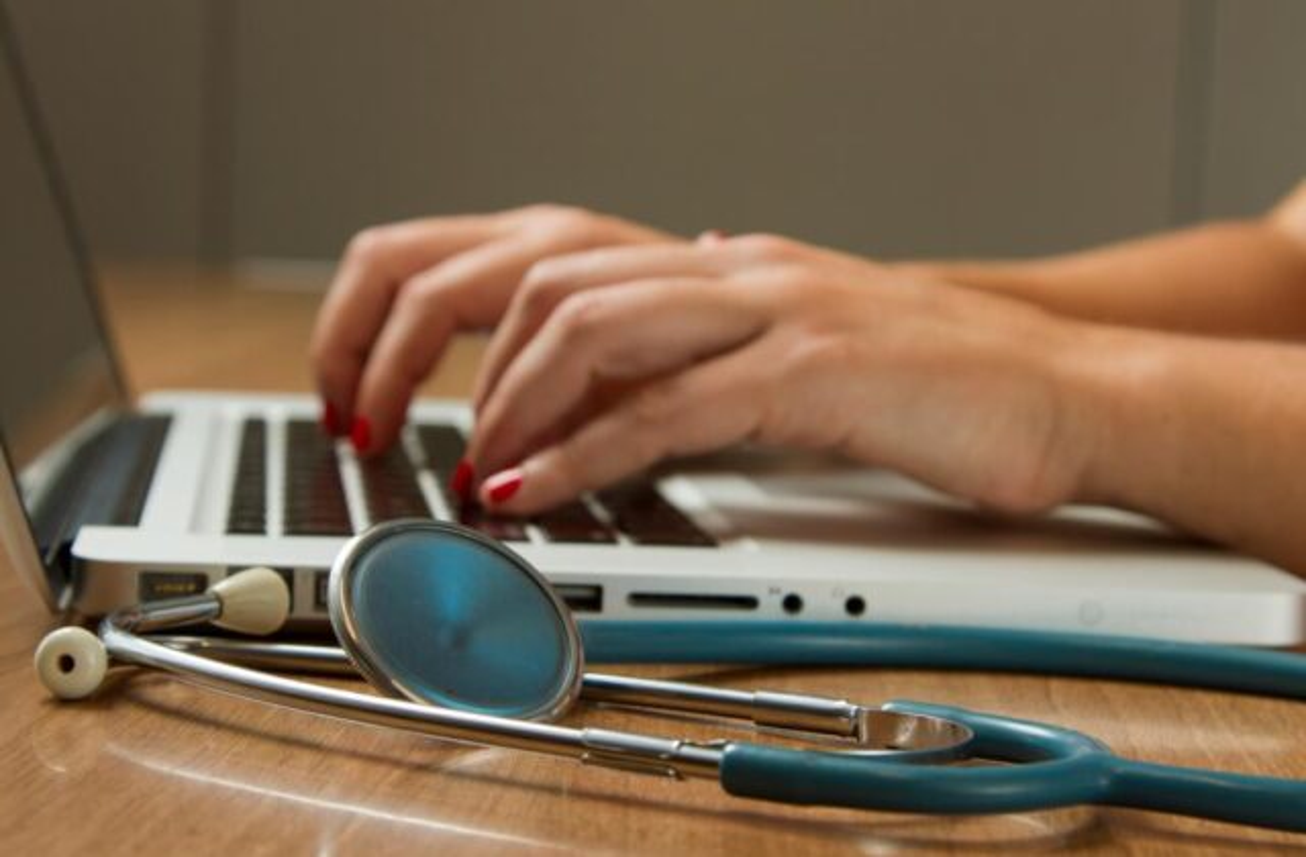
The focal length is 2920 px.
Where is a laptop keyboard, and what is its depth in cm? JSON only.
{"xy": [411, 500], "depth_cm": 68.8}
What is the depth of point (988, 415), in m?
0.67
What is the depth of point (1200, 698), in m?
0.55
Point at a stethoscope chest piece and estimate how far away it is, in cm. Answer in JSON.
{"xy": [454, 621], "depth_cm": 50.0}
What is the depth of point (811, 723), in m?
0.49
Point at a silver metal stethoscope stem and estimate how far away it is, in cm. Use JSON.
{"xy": [407, 713], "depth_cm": 47.1}
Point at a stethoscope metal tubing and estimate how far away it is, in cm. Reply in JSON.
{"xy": [656, 696], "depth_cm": 50.4}
